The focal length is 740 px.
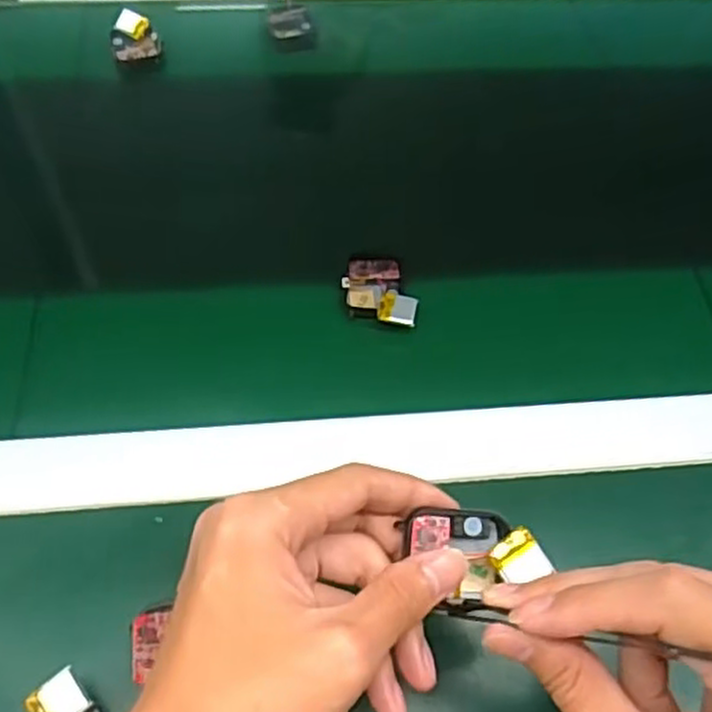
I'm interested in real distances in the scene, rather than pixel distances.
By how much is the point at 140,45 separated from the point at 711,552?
0.515 meters

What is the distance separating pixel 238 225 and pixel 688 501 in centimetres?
106.1

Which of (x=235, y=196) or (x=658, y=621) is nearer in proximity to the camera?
(x=658, y=621)

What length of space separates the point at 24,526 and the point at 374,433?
285 millimetres

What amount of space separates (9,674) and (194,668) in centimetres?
14.4

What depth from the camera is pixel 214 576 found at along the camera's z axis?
0.245 m

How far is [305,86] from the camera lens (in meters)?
1.217

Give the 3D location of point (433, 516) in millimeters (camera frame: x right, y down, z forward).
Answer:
(30, 63, 292)

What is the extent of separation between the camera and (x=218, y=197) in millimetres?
1277

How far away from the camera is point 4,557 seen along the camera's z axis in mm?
355

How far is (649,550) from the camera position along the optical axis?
37.2 centimetres

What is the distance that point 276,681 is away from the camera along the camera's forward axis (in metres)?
0.229

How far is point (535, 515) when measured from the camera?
0.385 metres

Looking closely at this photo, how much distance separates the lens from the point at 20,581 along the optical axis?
0.350 meters

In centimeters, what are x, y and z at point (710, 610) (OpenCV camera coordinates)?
(10.3, 7.4, 21.4)

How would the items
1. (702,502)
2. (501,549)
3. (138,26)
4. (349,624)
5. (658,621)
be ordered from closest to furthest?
(658,621) < (349,624) < (501,549) < (702,502) < (138,26)

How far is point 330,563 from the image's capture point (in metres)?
0.287

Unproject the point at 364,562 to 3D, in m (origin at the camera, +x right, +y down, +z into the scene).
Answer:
(0.003, 0.081, 0.291)

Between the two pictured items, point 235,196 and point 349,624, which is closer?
point 349,624

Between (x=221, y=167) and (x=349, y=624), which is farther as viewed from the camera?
(x=221, y=167)

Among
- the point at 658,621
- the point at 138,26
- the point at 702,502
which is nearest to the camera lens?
the point at 658,621

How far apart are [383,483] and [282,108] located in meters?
1.060

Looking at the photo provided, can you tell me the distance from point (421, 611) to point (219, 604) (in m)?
0.073
